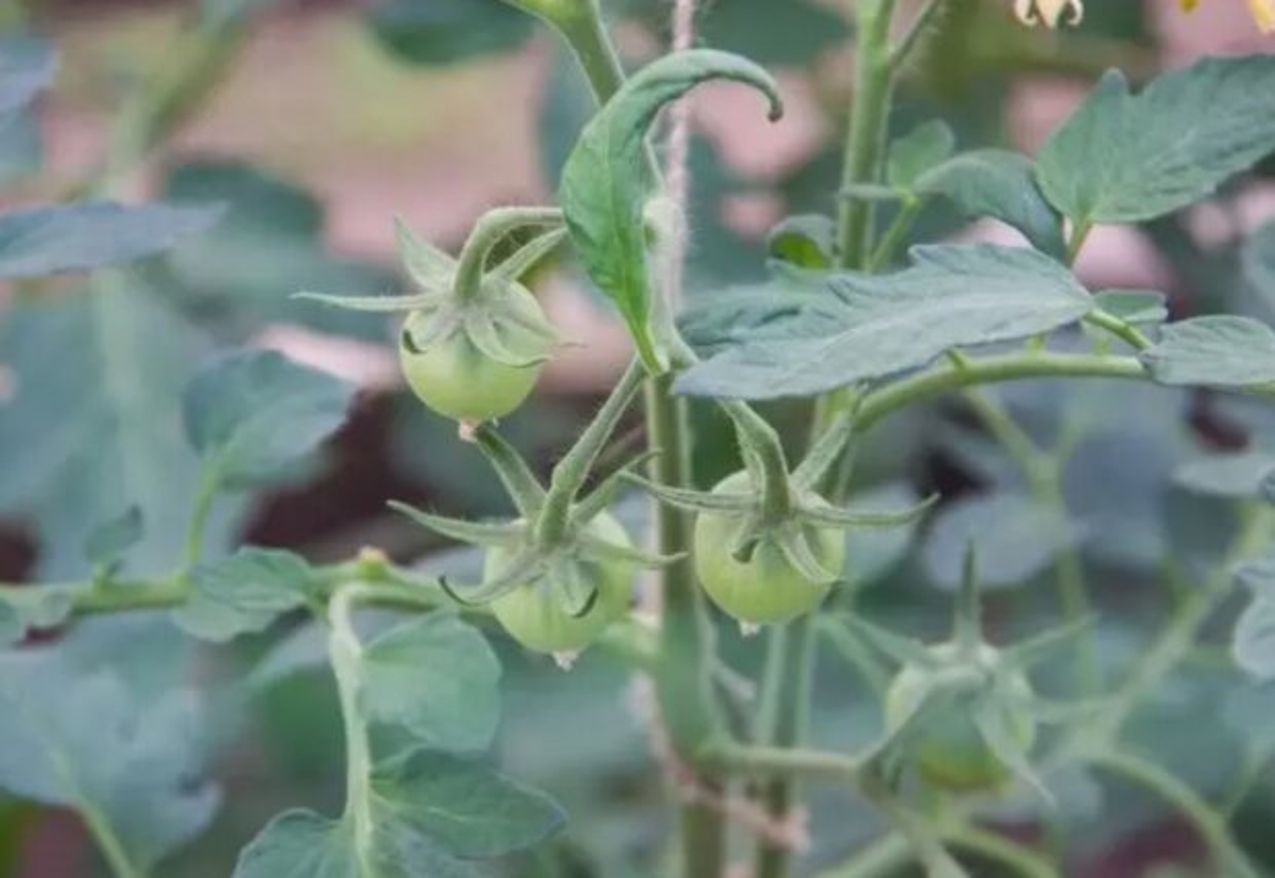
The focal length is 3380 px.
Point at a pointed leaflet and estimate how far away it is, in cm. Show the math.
Pixel: (895, 323)
Edges: (677, 385), (1068, 274)
Span in the image = sqrt((1068 - 677)^2 + (385 - 274)^2) = 406 px
Real span ≈ 5.5 cm
Distance = focal length * real span / span in the image = 3380 * 5.5 / 406 = 45.8 cm
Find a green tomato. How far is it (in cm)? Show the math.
Pixel: (761, 572)
Edges: (696, 537), (823, 597)
Span in the image = sqrt((823 - 696)^2 + (597 - 537)^2) = 140 px
Real span ≈ 2.1 cm
Distance = focal length * real span / span in the image = 3380 * 2.1 / 140 = 50.7 cm
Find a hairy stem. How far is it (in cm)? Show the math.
Pixel: (585, 457)
Edges: (537, 541), (638, 360)
Span in the image = sqrt((638 - 537)^2 + (541 - 360)^2) = 207 px
Real span ≈ 3.0 cm
Distance = focal length * real span / span in the image = 3380 * 3.0 / 207 = 49.0 cm
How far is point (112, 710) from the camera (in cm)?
62.6
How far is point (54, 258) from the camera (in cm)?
55.4
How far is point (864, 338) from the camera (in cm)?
45.2
